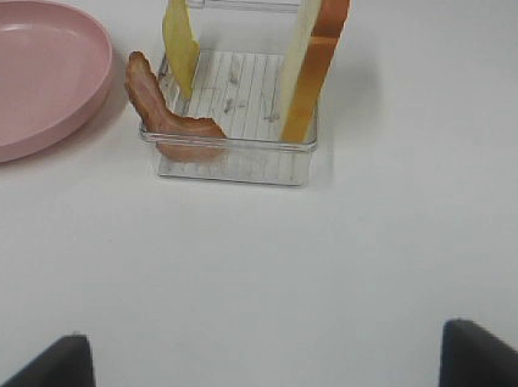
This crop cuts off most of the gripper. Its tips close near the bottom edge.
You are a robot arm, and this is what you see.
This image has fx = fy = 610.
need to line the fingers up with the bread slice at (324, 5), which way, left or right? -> right
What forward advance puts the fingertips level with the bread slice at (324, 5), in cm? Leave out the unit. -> 33.4
